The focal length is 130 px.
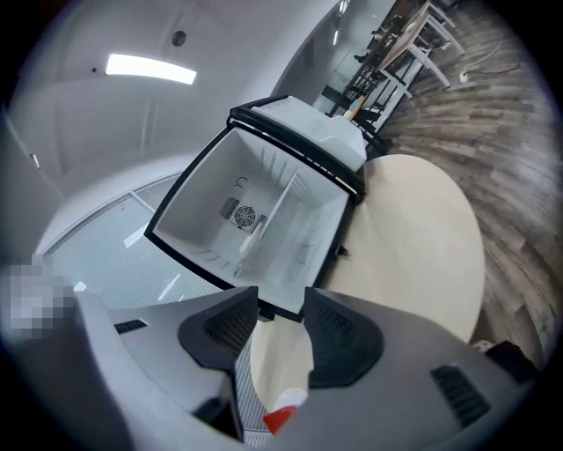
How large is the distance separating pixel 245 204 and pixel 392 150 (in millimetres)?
2157

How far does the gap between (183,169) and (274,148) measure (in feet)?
6.39

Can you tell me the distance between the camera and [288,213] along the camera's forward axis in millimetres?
567

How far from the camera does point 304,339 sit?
11.15 inches

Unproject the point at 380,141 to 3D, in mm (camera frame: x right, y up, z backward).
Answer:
(1711, 1430, -1750)

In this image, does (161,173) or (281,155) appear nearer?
(281,155)

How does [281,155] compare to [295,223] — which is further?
[295,223]

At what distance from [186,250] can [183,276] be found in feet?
2.55

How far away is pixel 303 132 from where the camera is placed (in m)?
0.34

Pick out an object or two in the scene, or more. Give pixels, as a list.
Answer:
- red wedge [280, 420]

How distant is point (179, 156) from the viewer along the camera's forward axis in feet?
5.85

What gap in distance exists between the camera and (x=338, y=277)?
320 mm

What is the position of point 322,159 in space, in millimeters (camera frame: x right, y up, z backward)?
(118, 183, -346)

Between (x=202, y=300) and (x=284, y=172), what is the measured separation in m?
0.44

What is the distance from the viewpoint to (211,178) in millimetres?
382

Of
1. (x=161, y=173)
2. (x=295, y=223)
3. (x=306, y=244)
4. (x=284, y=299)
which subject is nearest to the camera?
(x=284, y=299)

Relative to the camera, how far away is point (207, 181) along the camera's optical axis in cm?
37.1

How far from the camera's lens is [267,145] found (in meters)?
0.36
